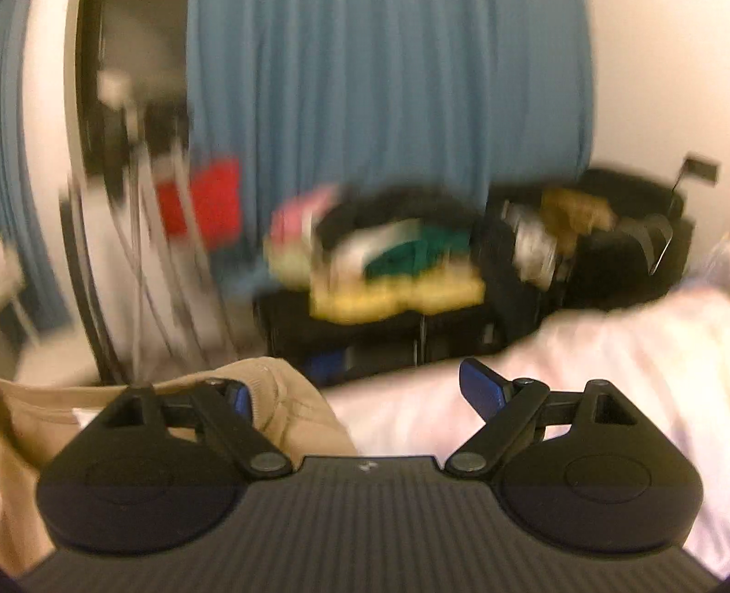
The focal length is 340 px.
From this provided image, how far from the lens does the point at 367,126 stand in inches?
45.06

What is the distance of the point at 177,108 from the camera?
71.8 centimetres

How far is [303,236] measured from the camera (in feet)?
3.259

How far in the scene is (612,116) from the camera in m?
1.143

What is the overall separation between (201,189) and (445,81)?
0.953m

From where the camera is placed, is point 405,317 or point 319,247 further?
point 319,247

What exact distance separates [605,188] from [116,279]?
2239 mm

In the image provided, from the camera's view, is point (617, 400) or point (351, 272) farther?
point (351, 272)

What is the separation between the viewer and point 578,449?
54 mm

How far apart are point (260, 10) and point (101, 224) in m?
1.068

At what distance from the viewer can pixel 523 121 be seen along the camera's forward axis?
1.239 m

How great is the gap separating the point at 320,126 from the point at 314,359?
0.815 metres

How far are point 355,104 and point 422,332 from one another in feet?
2.769

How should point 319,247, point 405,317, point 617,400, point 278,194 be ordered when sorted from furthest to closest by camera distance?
point 278,194
point 319,247
point 405,317
point 617,400

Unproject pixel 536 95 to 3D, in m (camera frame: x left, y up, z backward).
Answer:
(-0.761, 0.886, -1.190)

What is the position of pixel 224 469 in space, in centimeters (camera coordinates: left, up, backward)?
(2.6, -3.2, -5.3)

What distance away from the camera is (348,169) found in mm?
1205

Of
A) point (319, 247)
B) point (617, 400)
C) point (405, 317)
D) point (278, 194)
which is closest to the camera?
point (617, 400)

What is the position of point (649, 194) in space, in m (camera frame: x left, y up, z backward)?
(-1.167, 0.406, -0.991)

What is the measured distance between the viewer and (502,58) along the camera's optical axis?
42.72 inches

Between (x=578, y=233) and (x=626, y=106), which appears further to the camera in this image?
(x=626, y=106)

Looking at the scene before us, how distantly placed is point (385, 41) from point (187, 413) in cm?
133.1

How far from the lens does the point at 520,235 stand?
103.3 centimetres
